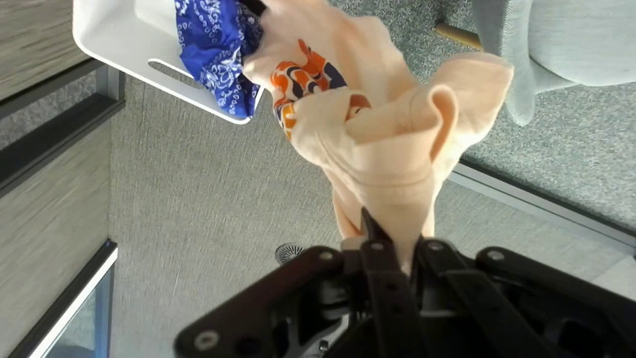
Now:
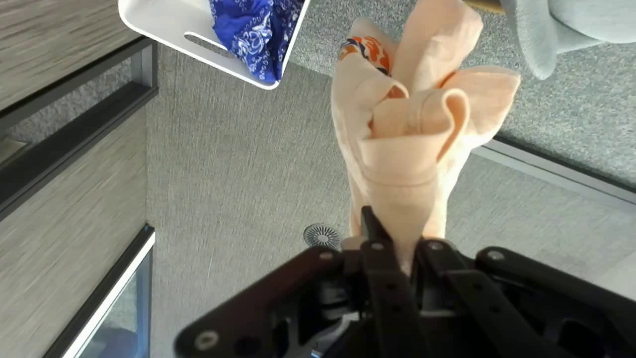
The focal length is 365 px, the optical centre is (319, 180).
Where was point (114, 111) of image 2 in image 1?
[74, 124]
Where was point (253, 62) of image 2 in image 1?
[222, 97]
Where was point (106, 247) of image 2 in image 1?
[61, 265]
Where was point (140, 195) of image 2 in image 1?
[102, 209]
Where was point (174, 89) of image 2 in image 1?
[142, 102]
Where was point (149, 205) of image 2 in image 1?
[111, 220]
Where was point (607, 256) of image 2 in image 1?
hidden
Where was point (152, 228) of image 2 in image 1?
[114, 244]
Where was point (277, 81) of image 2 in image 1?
[248, 117]
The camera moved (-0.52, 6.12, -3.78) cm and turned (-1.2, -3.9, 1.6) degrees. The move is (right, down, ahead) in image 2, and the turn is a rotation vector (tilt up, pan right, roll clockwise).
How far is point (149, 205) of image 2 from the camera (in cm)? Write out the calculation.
Match in image 1: (111, 220)
Lens distortion: small
Without the rotation = (111, 220) rotated by (1.2, 3.9, -1.6) degrees = (144, 216)
Parallax in y = 216 - 205 = 11 px
Pixels from centre = 216 - 180 = 36 px
Depth = (focal length * move down - pixels from centre * move ahead) / parallax = (365 * 6.12 - 36 * (-3.78)) / 11 = (2233.8 - (-136.08)) / 11 = 2369.88 / 11 = 215.4 cm
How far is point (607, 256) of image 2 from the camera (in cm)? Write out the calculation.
Match in image 1: hidden, so can't triangulate
Estimated depth ≈ 180.8 cm
